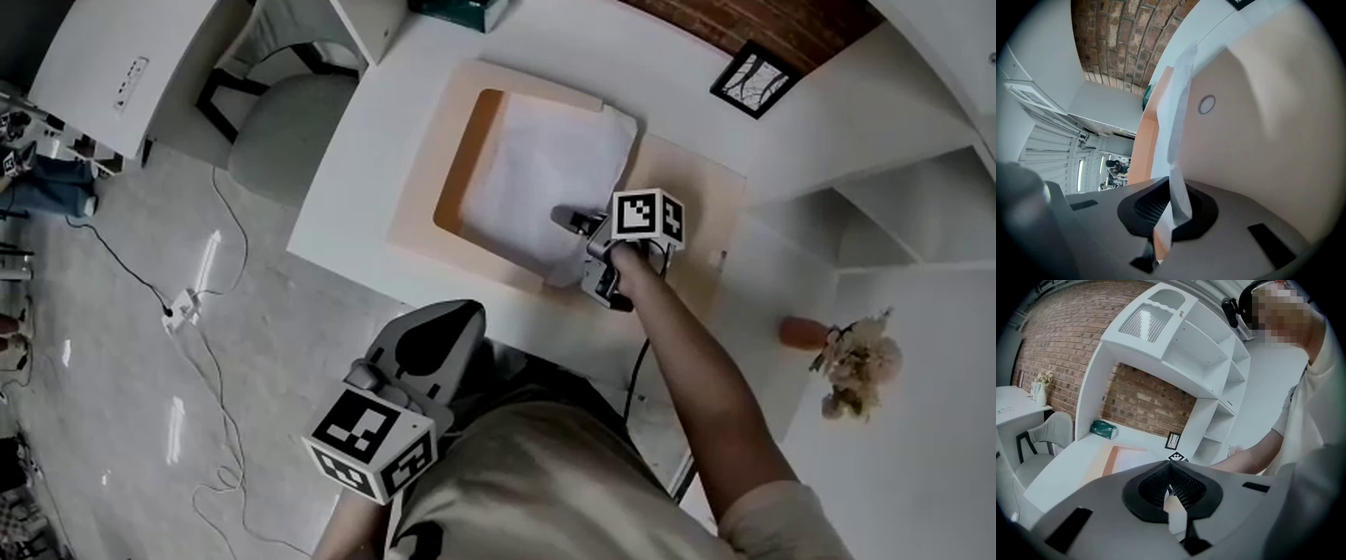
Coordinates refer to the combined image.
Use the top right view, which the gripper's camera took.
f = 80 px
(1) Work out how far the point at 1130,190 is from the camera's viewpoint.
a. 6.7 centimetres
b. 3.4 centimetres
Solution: a. 6.7 centimetres
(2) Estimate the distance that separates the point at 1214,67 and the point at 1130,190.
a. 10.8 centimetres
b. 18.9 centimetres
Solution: b. 18.9 centimetres
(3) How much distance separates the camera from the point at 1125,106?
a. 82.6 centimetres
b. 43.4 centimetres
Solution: b. 43.4 centimetres
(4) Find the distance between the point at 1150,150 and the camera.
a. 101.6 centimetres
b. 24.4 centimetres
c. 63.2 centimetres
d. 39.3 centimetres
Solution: b. 24.4 centimetres
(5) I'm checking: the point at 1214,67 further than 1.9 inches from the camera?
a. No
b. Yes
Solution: b. Yes
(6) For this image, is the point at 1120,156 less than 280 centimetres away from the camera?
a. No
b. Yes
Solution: b. Yes
